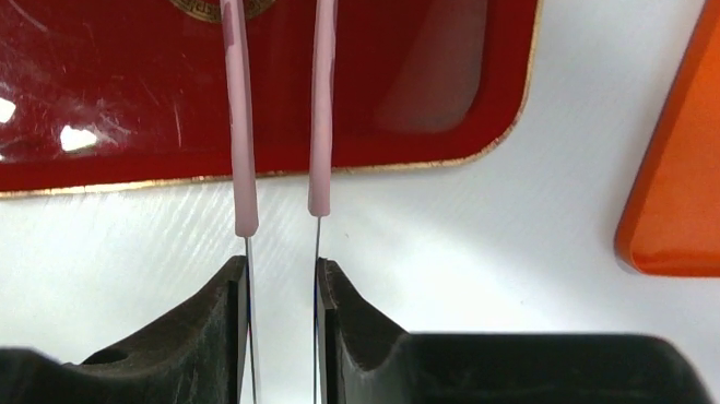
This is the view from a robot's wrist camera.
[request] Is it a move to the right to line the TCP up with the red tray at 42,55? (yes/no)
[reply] no
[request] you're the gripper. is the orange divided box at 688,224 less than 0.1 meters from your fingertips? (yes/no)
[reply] no
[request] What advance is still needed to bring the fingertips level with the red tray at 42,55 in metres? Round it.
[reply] about 0.07 meters
